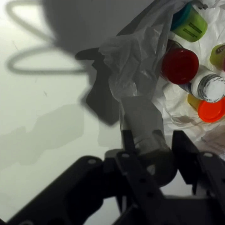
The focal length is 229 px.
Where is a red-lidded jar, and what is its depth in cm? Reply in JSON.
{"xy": [180, 66], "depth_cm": 28.0}
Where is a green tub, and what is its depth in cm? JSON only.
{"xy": [192, 28], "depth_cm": 33.5}
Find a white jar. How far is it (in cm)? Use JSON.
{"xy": [212, 88], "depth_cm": 33.2}
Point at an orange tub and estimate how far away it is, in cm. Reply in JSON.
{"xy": [212, 110], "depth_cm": 38.5}
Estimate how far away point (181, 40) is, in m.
0.38
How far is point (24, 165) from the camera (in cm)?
42.1
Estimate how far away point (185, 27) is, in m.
0.33
